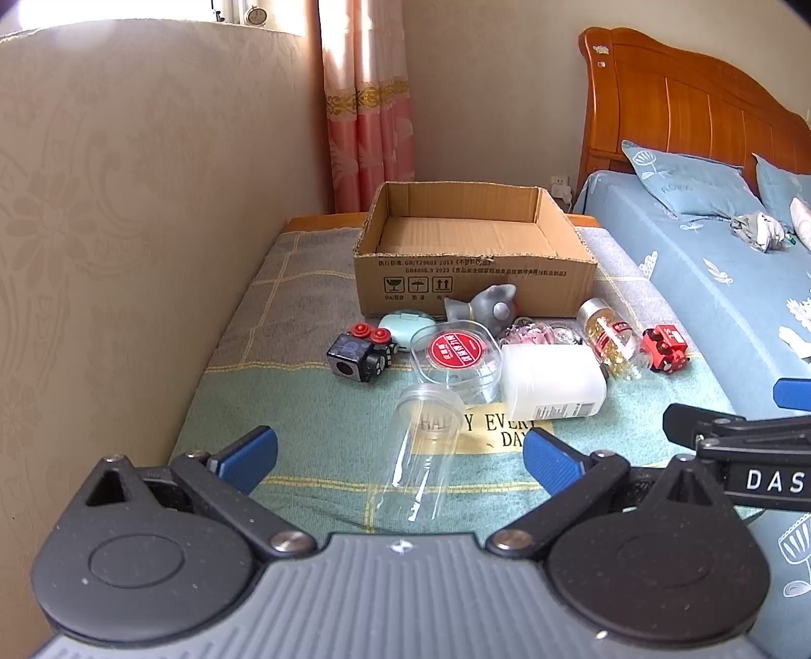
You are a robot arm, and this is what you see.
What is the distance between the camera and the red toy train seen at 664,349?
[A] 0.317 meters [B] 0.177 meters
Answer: [A] 0.317 meters
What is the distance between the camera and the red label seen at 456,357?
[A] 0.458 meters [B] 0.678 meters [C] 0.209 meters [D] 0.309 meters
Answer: [D] 0.309 meters
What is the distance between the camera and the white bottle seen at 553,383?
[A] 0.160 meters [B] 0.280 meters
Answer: [B] 0.280 meters
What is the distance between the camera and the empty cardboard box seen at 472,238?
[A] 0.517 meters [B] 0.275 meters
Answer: [A] 0.517 meters
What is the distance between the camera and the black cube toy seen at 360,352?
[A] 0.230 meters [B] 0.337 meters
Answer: [B] 0.337 meters
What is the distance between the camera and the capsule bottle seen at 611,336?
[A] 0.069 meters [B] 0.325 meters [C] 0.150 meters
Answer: [B] 0.325 meters
